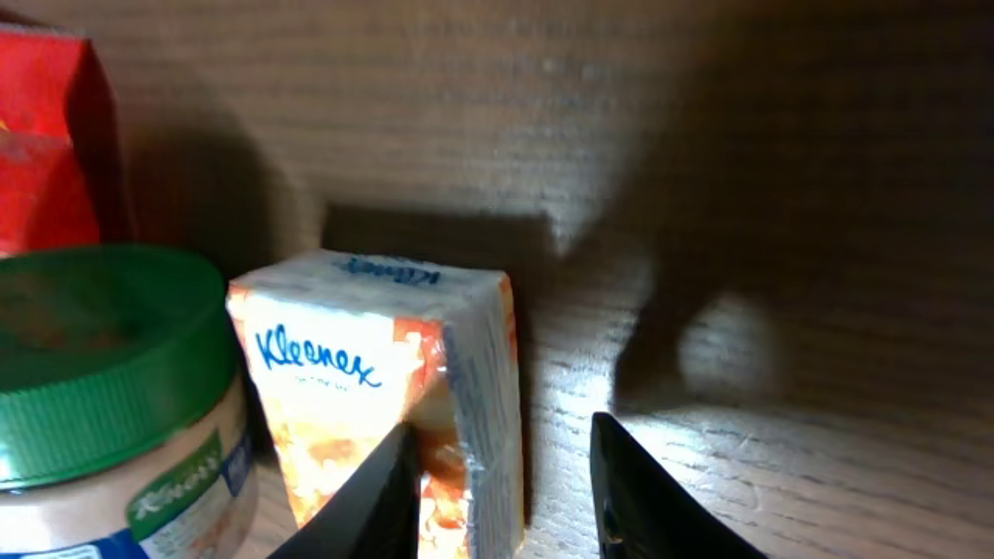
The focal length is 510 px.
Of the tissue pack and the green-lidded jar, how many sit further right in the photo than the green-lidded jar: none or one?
one

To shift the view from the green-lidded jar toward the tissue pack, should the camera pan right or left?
right

